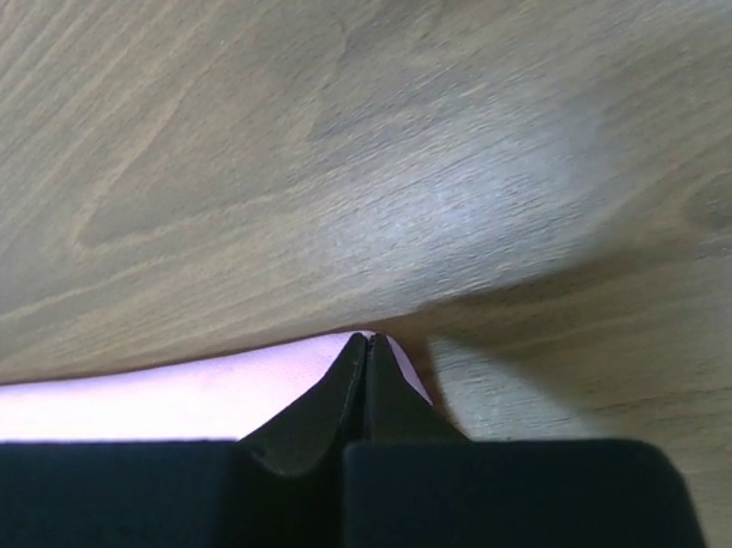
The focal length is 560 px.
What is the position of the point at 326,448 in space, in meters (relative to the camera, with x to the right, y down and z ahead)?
(-0.005, 0.024, 0.078)

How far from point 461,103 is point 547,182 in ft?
0.093

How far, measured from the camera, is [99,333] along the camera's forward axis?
0.810 feet

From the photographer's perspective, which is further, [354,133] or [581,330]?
[354,133]

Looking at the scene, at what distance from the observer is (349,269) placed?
165 mm

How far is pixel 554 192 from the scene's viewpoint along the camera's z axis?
0.127 m

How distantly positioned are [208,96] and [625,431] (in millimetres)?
155

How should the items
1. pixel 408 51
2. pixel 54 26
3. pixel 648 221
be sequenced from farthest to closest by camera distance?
pixel 54 26 → pixel 408 51 → pixel 648 221

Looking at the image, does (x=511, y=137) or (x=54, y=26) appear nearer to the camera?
(x=511, y=137)

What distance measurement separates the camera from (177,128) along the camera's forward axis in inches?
7.42

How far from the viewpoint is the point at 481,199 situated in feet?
0.449

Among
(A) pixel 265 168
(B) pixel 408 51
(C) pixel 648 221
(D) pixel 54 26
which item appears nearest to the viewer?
(C) pixel 648 221

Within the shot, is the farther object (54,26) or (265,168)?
(54,26)

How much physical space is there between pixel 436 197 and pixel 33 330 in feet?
0.761

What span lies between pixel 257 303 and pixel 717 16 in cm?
14.8

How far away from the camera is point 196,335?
211 millimetres

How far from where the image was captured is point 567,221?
5.00 inches

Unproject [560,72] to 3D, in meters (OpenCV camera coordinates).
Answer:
(0.043, -0.044, 0.120)

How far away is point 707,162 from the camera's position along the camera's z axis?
0.357 ft

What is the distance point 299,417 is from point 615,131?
88mm

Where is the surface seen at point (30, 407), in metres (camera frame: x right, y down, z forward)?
(-0.176, 0.071, 0.297)

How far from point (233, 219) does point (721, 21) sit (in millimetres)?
142

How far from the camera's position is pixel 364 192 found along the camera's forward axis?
155 mm
